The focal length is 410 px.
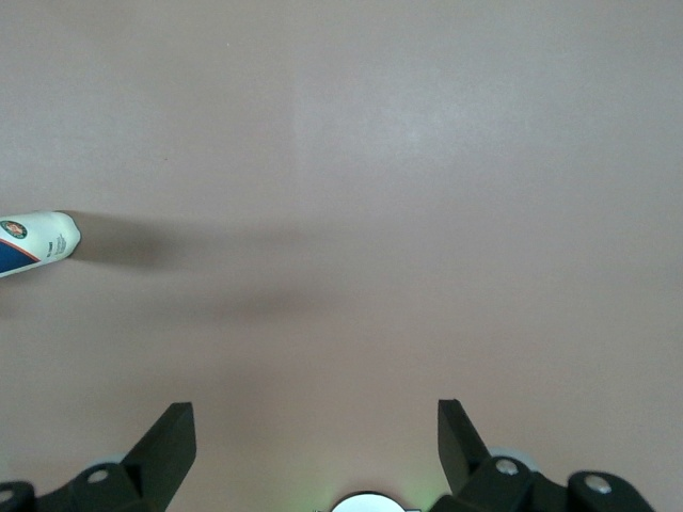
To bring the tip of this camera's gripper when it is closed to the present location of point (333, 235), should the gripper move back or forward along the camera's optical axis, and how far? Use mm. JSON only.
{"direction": "forward", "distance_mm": 446}

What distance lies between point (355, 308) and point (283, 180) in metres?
0.220

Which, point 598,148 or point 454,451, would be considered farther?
point 598,148

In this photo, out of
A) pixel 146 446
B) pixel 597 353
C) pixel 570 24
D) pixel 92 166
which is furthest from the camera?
pixel 597 353

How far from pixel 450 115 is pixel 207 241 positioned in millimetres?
394

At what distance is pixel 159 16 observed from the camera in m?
0.549

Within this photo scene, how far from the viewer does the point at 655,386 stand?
660 mm

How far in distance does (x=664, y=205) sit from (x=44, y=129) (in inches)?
35.47

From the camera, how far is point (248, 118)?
0.576 meters

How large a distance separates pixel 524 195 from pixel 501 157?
0.218 ft

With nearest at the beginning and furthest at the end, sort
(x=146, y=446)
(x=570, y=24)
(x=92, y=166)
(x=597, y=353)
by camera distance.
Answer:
(x=146, y=446)
(x=570, y=24)
(x=92, y=166)
(x=597, y=353)

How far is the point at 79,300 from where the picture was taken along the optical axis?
0.634m

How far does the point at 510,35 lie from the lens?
55.2cm

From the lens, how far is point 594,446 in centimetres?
68.3

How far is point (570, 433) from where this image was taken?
0.679m

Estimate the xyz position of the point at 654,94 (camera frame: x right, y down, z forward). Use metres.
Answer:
(0.430, -0.226, 0.567)

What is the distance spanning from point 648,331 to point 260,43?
720 millimetres

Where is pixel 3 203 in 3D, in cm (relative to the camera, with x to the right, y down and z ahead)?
(-50.1, -8.0, 60.2)

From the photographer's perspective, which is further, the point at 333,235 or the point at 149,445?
the point at 333,235

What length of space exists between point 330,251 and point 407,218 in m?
0.123

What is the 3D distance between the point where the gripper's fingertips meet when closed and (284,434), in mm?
575

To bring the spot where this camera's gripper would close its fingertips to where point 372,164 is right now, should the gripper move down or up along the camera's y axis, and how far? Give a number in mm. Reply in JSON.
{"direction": "up", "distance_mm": 192}

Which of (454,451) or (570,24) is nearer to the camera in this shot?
(454,451)

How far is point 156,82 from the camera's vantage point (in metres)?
0.567

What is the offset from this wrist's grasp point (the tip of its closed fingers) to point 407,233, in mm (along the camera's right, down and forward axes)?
(104, -96, 445)

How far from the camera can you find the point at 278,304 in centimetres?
63.4

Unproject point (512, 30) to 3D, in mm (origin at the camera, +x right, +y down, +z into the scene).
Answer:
(227, -306, 551)
